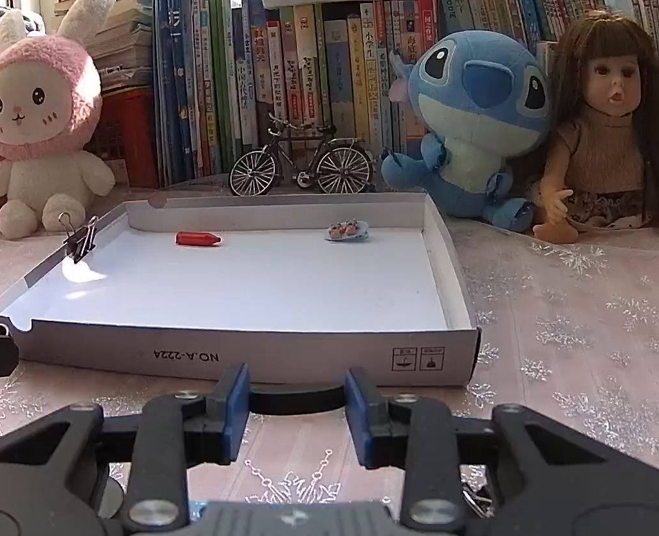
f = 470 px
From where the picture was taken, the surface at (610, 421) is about 21 cm away.
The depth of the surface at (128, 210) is 45 cm.
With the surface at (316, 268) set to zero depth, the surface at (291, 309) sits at -5 cm.
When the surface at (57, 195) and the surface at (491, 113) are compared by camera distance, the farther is the surface at (57, 195).
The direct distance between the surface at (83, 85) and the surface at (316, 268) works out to 34 cm.
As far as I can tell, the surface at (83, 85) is 46 cm from the camera.
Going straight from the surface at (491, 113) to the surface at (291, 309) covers 26 cm.
